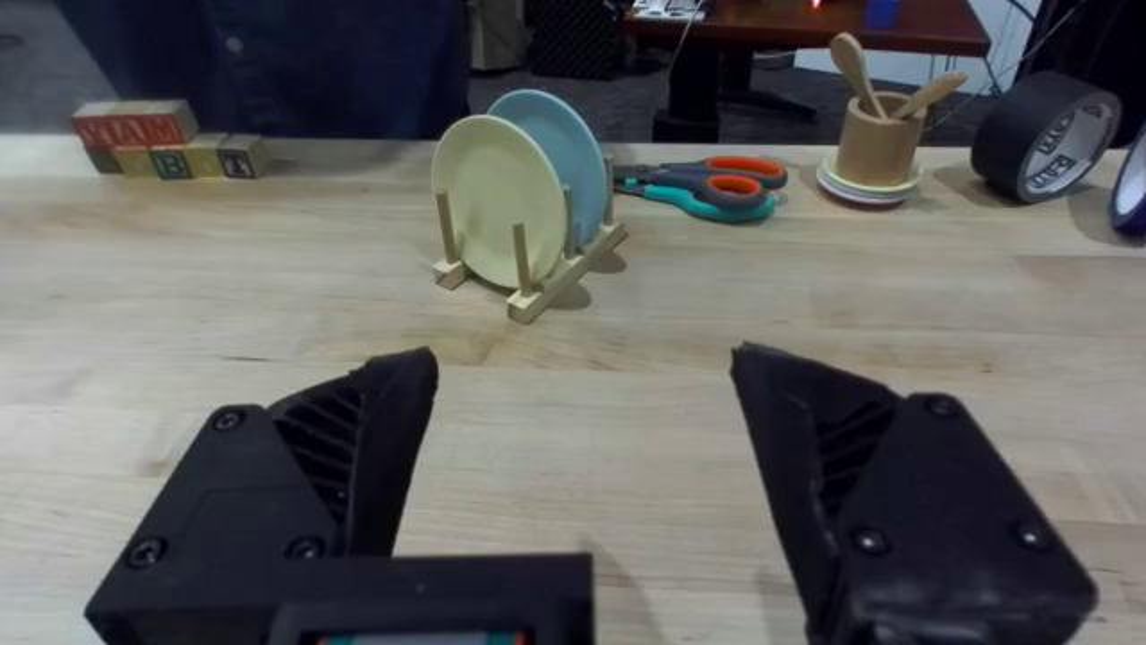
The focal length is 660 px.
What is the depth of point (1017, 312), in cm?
43.7
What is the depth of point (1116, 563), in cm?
30.1
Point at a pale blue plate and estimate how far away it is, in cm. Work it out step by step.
Pixel: (572, 147)
Endpoints: (517, 90), (602, 212)
Size in pixels = sqrt((602 - 517)**2 + (212 - 90)**2) = 149 px
Physical size ~ 9.8 cm
Depth = focal length * physical size / size in pixels = 660 * 9.8 / 149 = 43.4 cm
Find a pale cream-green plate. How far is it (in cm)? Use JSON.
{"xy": [498, 194], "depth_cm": 42.2}
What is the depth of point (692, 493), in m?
0.334
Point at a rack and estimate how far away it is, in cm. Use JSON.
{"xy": [538, 298], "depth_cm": 43.4}
